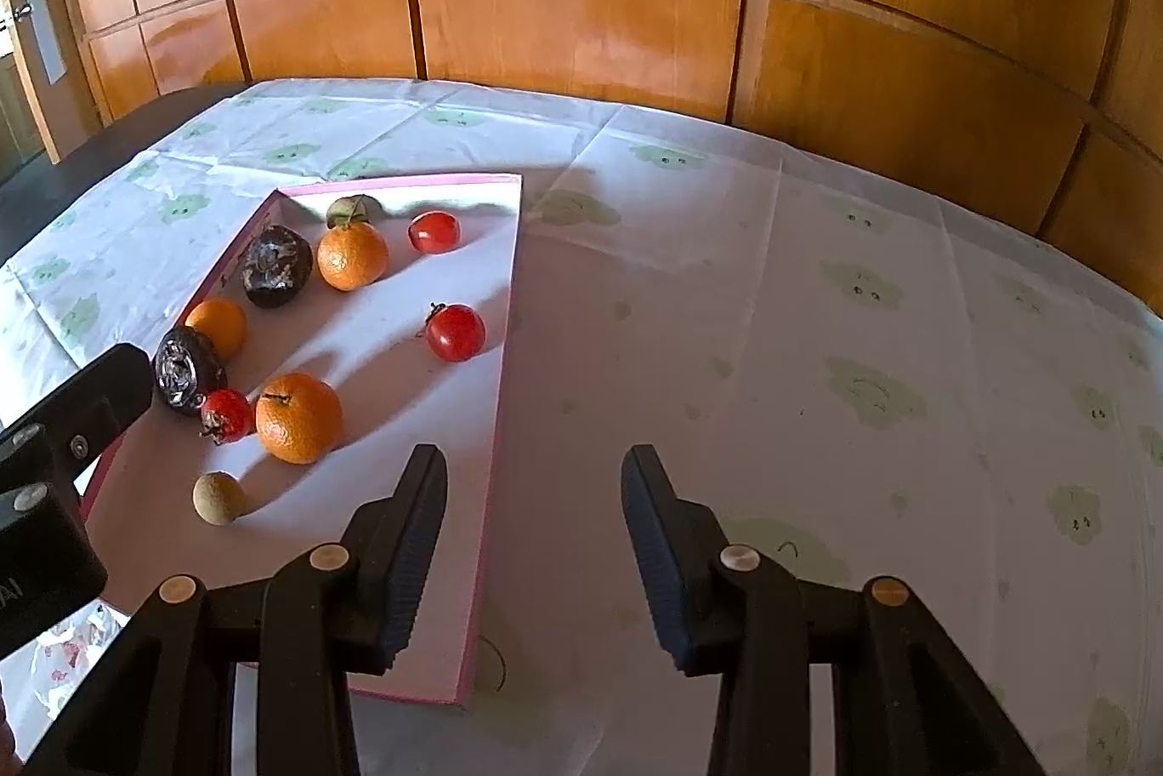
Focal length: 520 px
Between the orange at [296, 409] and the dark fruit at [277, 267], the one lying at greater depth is the dark fruit.
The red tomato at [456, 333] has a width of 0.03 metres.
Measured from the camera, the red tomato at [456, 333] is 0.25 metres away.
